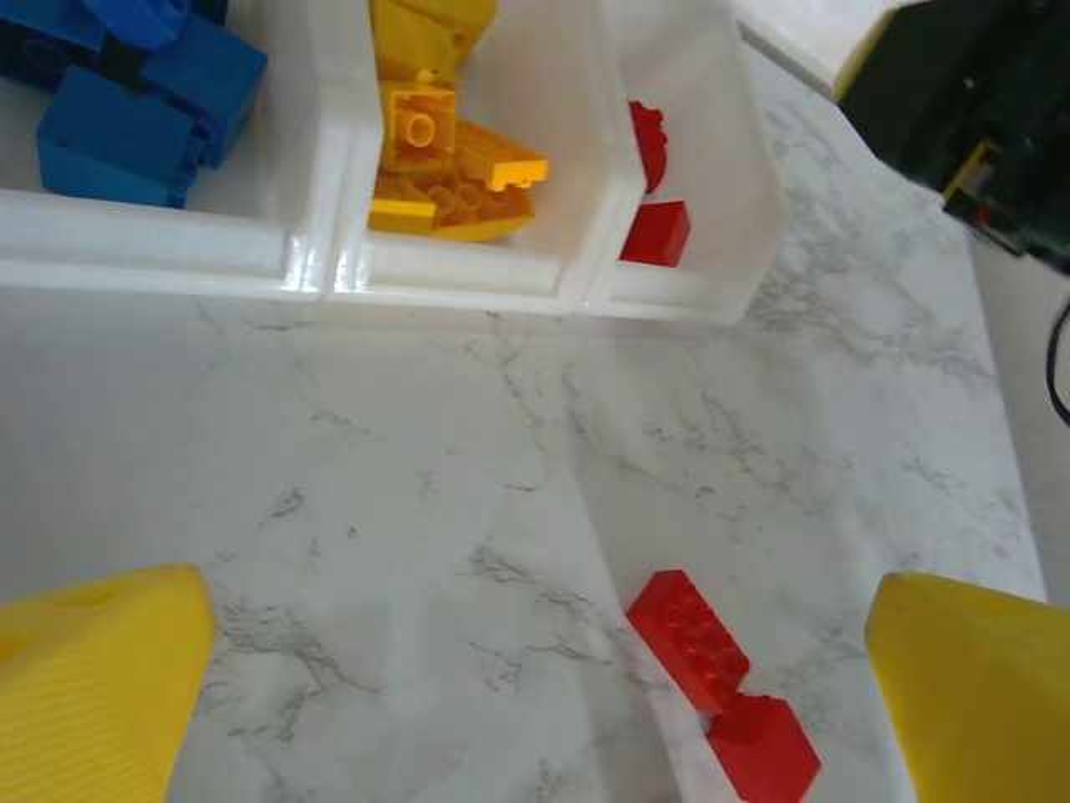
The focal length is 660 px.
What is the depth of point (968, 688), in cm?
7.4
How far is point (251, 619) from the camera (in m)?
0.231
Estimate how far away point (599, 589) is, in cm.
31.4
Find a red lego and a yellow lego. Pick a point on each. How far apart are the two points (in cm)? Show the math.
Red lego: pixel (671, 614), depth ≈ 30.6 cm
Yellow lego: pixel (489, 158), depth ≈ 28.9 cm
Difference in the image plane ≈ 22.4 cm
Depth difference = 30.6 - 28.9 = 1.7 cm
Distance = √(difference in the image plane² + depth difference²) = √(22.4² + 1.7²) = 22.5 cm
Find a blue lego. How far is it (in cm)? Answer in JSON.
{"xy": [112, 143], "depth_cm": 21.7}
